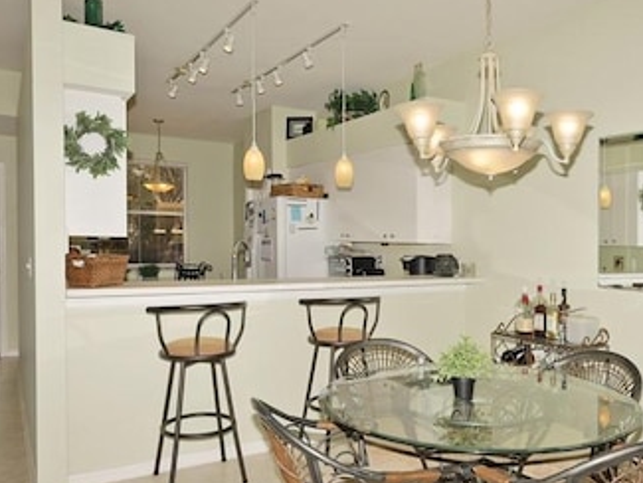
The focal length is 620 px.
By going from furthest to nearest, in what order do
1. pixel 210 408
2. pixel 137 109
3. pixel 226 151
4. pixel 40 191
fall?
pixel 226 151 → pixel 137 109 → pixel 210 408 → pixel 40 191

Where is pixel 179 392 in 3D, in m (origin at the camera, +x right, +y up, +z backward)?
(-0.77, -0.84, -3.53)

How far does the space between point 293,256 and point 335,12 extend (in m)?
2.63

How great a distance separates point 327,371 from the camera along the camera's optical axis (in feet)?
14.2

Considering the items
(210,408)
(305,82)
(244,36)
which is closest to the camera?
(210,408)

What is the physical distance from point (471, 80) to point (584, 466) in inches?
148

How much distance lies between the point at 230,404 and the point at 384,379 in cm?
127

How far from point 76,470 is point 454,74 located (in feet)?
12.4

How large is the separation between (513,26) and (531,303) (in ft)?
6.21

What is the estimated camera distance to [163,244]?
8.79 meters

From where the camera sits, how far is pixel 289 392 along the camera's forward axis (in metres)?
4.18

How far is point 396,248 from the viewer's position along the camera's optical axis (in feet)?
19.3

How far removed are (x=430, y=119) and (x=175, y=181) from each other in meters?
6.76

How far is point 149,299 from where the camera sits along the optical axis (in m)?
3.70

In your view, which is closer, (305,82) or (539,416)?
(539,416)

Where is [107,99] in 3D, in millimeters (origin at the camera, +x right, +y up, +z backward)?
(-1143, 766, -3630)

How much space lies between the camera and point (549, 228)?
4089 mm

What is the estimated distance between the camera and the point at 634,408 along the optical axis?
215cm

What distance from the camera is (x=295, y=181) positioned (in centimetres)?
664

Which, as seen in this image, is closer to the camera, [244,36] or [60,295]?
[60,295]

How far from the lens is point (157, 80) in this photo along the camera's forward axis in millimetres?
6024

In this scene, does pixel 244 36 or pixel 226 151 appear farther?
pixel 226 151

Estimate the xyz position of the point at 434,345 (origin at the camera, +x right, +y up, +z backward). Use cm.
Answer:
(88, -80, -471)
